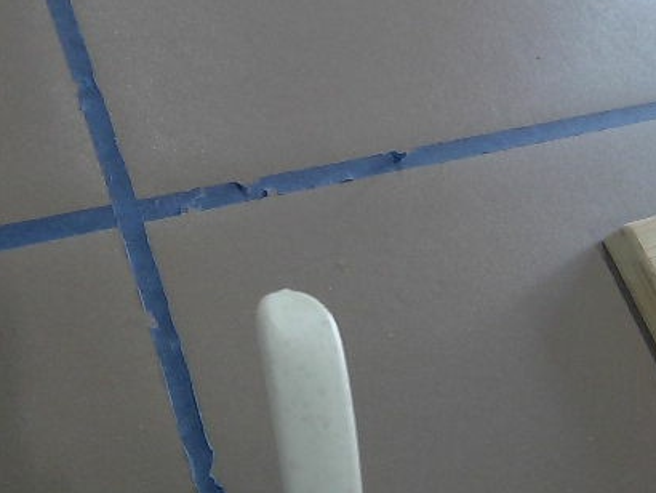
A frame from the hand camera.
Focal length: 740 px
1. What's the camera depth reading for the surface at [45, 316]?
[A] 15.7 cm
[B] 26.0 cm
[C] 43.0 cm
B
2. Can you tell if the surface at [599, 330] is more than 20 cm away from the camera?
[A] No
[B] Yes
B
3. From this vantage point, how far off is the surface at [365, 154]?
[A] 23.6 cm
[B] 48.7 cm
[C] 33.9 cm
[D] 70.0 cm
C
